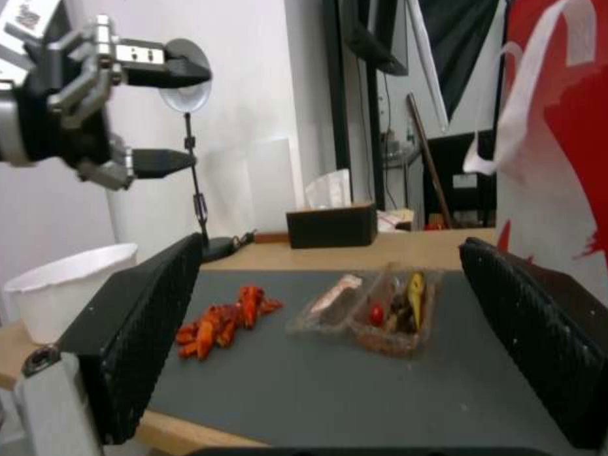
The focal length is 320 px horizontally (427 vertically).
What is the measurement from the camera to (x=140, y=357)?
82mm

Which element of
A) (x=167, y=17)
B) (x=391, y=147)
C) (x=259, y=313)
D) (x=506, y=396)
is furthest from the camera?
(x=391, y=147)

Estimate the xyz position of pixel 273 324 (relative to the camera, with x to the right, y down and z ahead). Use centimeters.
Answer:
(-5.0, 12.0, 52.4)

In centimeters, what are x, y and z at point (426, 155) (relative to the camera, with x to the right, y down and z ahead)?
(100.6, -44.8, 259.5)

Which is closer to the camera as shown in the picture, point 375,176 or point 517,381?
point 517,381

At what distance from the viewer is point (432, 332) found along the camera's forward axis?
433 mm

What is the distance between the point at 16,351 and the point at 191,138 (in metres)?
0.545

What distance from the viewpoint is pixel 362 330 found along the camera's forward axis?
41.3 centimetres

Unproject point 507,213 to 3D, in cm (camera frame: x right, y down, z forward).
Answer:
(25.7, -1.3, 39.8)

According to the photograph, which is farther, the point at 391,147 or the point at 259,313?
the point at 391,147

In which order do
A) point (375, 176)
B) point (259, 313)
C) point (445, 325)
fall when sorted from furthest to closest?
point (375, 176), point (259, 313), point (445, 325)

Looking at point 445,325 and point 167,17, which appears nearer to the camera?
point 445,325

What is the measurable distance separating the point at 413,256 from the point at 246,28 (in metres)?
0.699

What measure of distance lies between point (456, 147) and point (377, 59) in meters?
1.754

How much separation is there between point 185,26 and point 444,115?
0.967 meters

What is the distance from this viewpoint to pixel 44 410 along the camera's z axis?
0.200 feet

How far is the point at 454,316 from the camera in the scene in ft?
1.512

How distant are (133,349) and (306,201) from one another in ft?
2.981

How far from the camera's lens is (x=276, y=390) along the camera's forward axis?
14.89 inches

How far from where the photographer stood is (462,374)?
35.3 cm

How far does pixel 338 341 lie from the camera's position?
1.472ft

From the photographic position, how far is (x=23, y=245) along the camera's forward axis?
1088 millimetres

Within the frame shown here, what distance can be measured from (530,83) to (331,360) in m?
0.307
